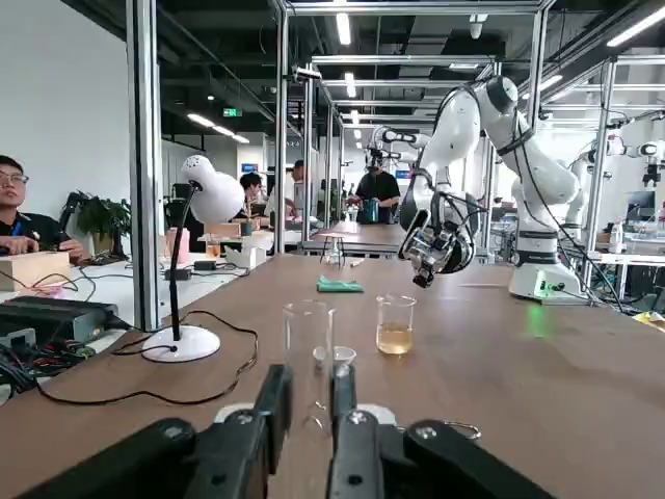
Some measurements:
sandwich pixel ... Not in view.
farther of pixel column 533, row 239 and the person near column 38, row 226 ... The person near column 38, row 226.
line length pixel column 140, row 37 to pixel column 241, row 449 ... 870mm.
